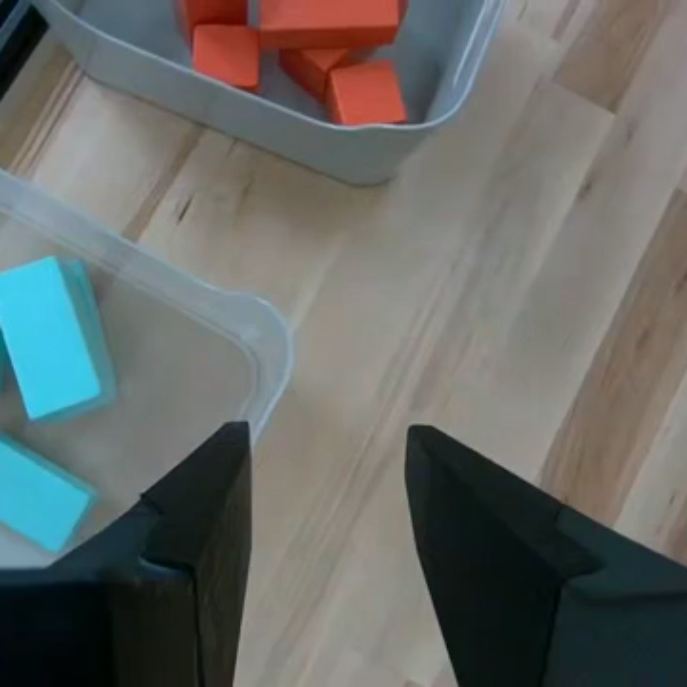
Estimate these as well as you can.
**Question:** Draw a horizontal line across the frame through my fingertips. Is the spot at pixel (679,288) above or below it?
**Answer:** above

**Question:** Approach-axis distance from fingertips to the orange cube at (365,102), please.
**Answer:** 0.202 meters

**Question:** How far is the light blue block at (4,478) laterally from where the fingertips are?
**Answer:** left 0.134 meters

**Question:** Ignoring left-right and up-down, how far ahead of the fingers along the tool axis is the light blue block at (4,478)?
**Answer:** 0.133 meters

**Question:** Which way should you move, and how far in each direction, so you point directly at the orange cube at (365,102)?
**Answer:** right 0.023 meters and up 0.065 meters

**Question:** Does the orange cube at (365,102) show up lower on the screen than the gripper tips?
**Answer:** no

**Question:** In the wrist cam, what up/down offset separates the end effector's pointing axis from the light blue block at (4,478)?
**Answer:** down 0.087 meters

